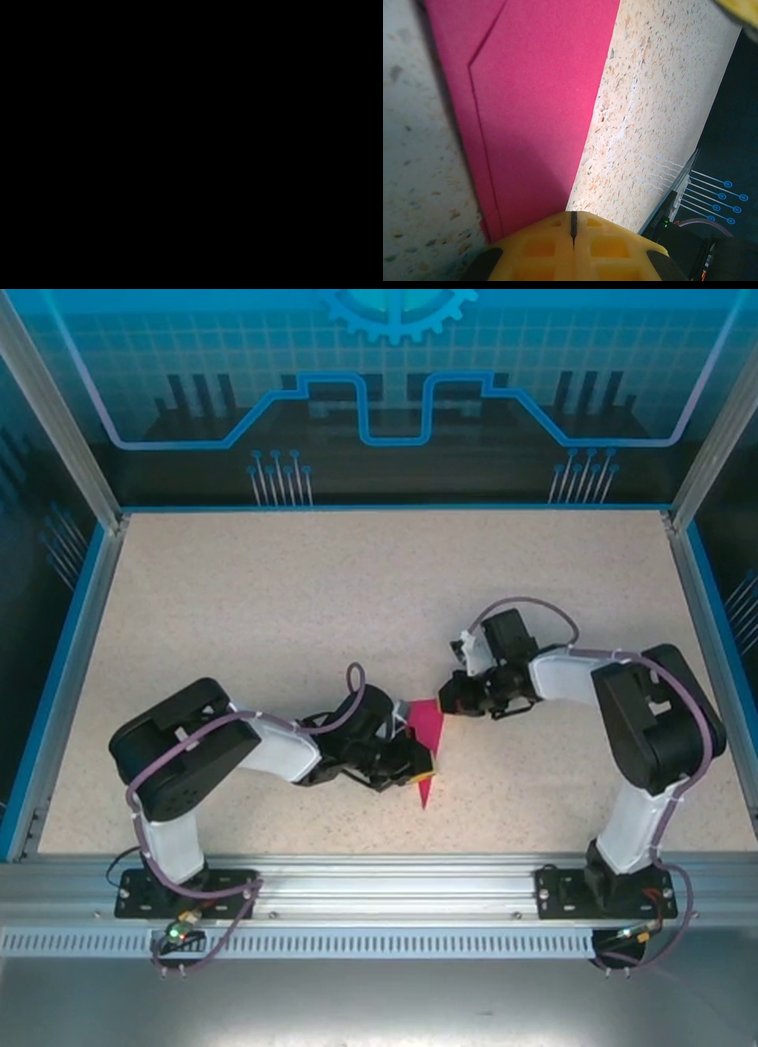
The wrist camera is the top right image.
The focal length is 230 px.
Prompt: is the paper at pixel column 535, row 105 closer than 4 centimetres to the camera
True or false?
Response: false

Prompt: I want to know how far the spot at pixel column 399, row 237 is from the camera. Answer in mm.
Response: 44 millimetres

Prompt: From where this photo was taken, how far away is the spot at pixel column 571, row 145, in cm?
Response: 8.0 centimetres

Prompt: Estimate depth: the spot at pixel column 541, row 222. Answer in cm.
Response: 7.9 centimetres

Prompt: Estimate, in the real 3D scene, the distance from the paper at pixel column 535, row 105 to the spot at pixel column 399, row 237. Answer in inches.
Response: 1.6 inches

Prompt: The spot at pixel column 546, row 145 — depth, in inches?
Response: 2.7 inches

